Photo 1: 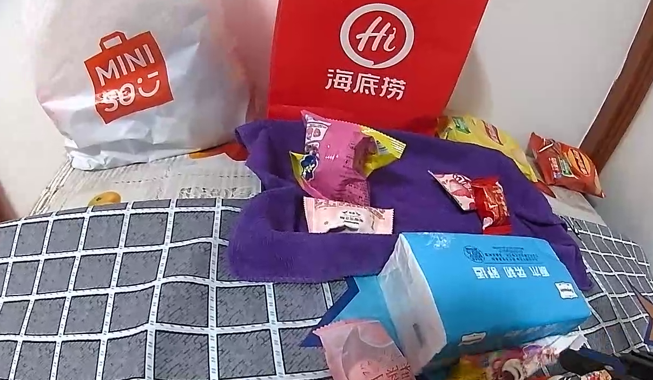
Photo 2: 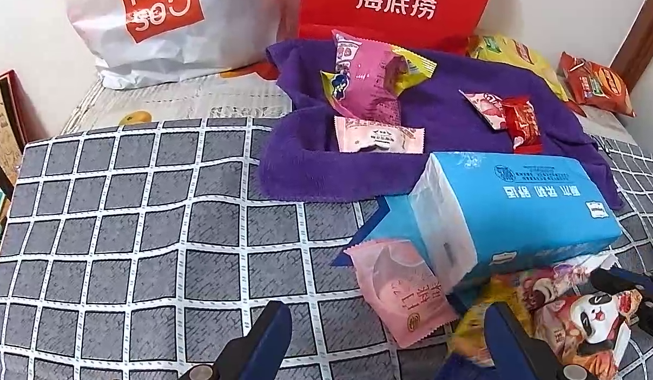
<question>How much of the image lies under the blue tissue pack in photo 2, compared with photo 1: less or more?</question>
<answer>more</answer>
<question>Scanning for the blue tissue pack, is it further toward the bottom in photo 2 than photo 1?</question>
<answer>no</answer>
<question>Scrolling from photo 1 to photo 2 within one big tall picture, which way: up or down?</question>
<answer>down</answer>
